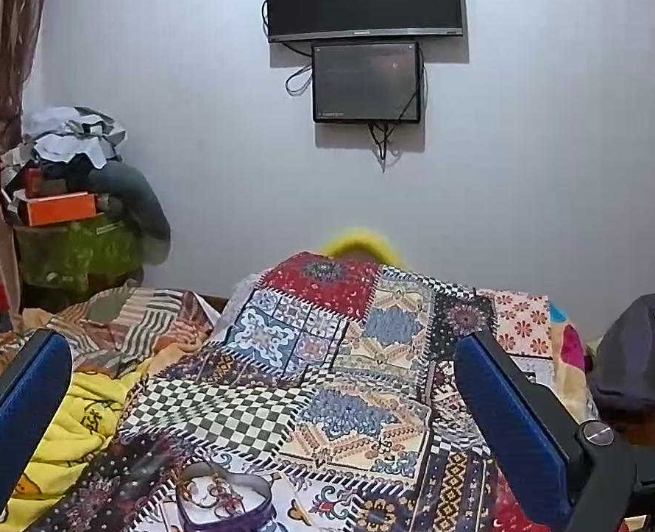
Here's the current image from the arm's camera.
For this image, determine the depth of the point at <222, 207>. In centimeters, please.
approximately 185.9 cm
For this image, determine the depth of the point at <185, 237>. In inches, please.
approximately 76.8 in
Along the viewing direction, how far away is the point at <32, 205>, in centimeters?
approximately 144.4 cm
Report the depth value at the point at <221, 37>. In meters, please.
approximately 1.634 m
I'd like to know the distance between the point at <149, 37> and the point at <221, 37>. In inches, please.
approximately 14.8 in
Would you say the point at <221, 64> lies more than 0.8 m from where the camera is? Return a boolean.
true
